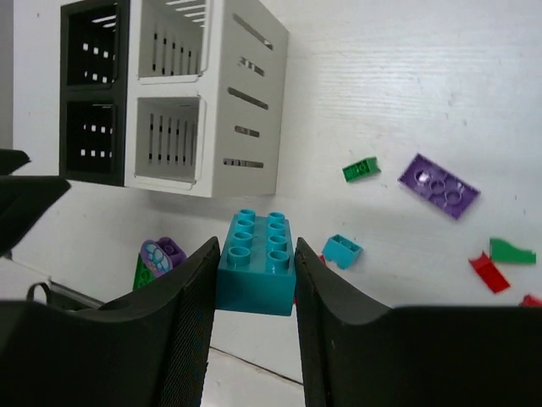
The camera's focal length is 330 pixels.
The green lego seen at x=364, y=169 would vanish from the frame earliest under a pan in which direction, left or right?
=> left
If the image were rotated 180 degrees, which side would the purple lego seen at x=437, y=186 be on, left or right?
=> left
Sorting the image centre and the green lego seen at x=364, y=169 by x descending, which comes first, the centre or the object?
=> the object
